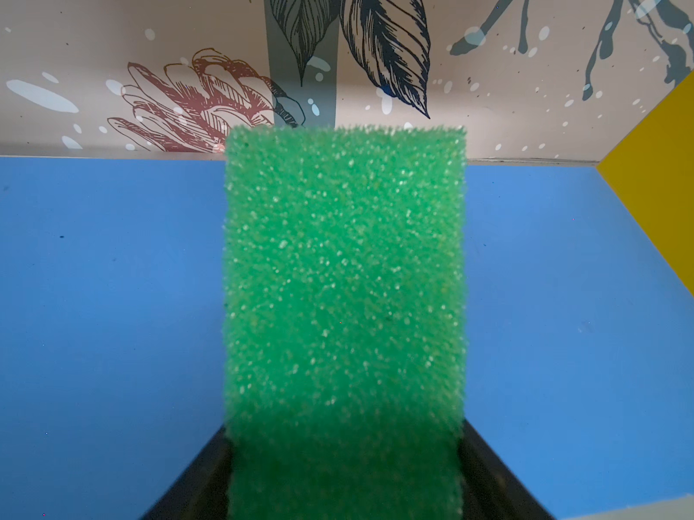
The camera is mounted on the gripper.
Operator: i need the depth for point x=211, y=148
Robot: Somewhere near 43.0 cm.
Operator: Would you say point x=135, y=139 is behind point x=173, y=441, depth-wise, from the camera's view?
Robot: Yes.
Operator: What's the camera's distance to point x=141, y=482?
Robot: Roughly 11.3 cm from the viewpoint.
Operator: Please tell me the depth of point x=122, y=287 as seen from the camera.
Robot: It's roughly 14.9 cm from the lens.
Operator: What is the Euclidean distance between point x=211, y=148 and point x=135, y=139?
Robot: Around 10.0 cm.
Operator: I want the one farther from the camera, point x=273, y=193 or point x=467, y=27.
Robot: Point x=467, y=27.
